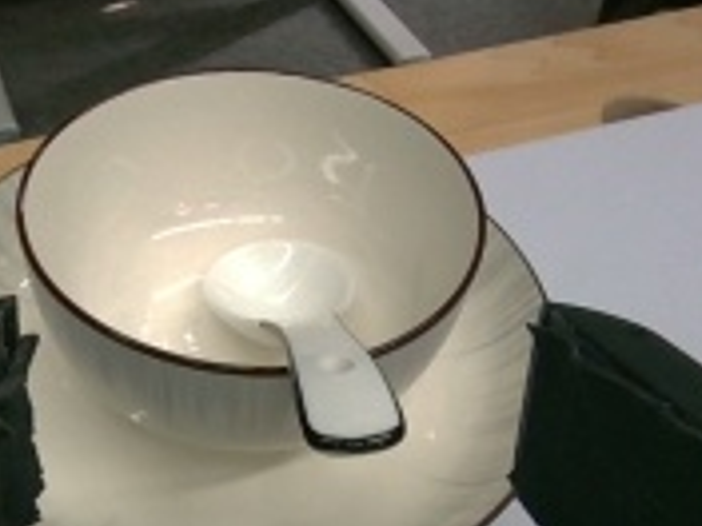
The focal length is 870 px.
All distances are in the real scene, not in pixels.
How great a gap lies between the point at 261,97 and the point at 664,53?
302 millimetres

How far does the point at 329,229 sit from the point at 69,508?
0.360 feet

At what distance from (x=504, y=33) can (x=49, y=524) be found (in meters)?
1.655

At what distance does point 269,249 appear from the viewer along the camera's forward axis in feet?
0.853

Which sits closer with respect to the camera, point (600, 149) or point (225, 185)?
point (225, 185)

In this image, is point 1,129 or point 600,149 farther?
point 1,129

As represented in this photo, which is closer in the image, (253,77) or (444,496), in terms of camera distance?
(444,496)

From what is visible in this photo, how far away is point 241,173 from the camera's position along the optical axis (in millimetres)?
257

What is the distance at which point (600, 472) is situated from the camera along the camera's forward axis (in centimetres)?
9.1

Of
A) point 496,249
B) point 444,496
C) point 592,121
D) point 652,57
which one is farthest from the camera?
point 652,57

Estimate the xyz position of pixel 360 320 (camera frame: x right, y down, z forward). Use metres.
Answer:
(0.002, 0.016, 0.246)

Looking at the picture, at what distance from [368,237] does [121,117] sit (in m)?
0.077

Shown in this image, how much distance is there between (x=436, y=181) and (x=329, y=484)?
8.5 centimetres

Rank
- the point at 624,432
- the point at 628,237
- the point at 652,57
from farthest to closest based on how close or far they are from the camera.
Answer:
the point at 652,57
the point at 628,237
the point at 624,432

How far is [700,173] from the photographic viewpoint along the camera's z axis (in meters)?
0.373

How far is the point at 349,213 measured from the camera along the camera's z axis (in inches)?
10.12

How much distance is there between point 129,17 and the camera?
1661 millimetres

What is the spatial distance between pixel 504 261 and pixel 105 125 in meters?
0.124

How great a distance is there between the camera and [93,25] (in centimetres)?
162.3

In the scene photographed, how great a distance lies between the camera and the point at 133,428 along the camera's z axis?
232mm

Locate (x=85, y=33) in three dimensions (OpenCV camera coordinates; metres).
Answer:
(-0.496, -0.430, 1.596)

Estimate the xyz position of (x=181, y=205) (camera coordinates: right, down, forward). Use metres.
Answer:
(-0.050, -0.017, 0.252)

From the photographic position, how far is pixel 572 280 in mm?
317
